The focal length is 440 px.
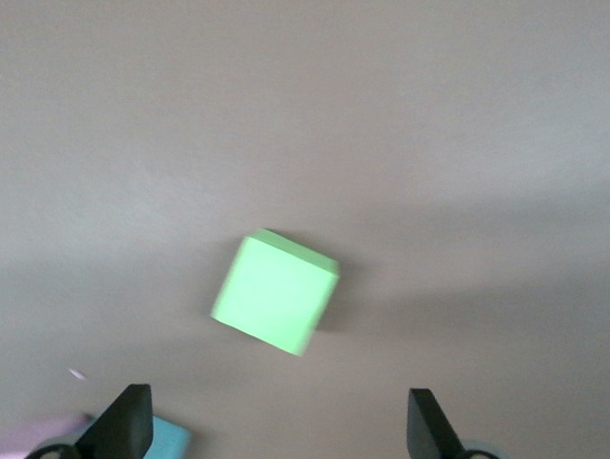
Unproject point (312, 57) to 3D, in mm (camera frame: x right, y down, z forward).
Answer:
(6, -127, 326)

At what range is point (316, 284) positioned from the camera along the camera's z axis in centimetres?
27.5

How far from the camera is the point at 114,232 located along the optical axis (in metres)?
0.34

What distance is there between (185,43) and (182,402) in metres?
0.28

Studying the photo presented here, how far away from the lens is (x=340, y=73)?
0.33 metres

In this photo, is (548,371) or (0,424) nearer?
(548,371)

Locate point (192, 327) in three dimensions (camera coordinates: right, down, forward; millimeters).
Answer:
(-88, 77, 340)

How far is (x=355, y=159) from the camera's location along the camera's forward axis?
1.075ft

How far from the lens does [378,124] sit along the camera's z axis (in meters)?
0.33

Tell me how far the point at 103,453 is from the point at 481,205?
291 millimetres

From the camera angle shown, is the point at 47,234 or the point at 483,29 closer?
the point at 483,29

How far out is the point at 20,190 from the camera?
0.34m

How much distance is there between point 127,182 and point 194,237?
0.07 meters

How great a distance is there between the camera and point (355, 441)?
0.34 metres

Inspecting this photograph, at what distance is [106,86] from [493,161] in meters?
0.30

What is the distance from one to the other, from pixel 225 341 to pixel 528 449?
0.825 feet

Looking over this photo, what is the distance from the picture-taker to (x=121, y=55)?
13.12 inches

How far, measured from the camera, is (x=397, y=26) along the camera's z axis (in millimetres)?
322

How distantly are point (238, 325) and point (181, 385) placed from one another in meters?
0.10

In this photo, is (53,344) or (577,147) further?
(53,344)

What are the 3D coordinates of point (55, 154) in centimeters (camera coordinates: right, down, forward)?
(-19.4, -5.8, 33.9)
